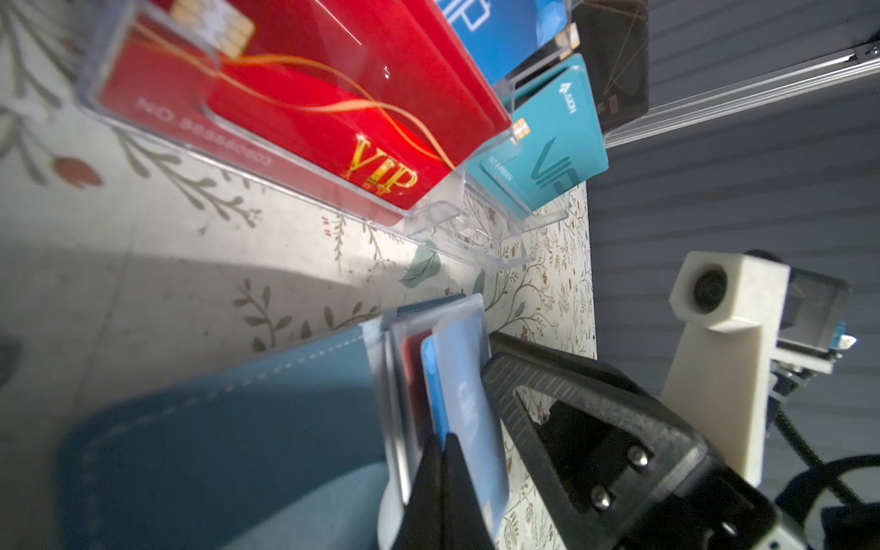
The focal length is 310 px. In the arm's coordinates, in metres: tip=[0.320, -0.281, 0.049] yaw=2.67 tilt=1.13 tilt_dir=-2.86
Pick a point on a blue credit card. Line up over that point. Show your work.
Blue credit card: pixel (502, 31)
Spot straight below the gripper: (412, 448)
Offset right in the picture ≈ -0.007 m (as if seen from straight overhead; perspective puts the point's pixel right of the landing spot)
Offset up in the picture ≈ 0.121 m
Picture right, in the arm's axes = (cos(yaw), sin(yaw)) = (cos(2.67), sin(2.67)) = (-0.891, 0.454)
Picture up, in the arm's axes = (-sin(yaw), cos(yaw)) = (-0.454, -0.891)
Move = offset right × picture right + offset up × picture up = -0.007 × (-0.891, 0.454) + 0.121 × (-0.454, -0.891) = (-0.049, -0.111) m
Target = tip + move = (0.320, -0.281) + (-0.049, -0.111) = (0.271, -0.392) m
Distance to move = √((-0.049)² + (-0.111)²) = 0.121 m
Lined up to begin with (within 0.02 m)? 0.121 ≥ 0.02, so no
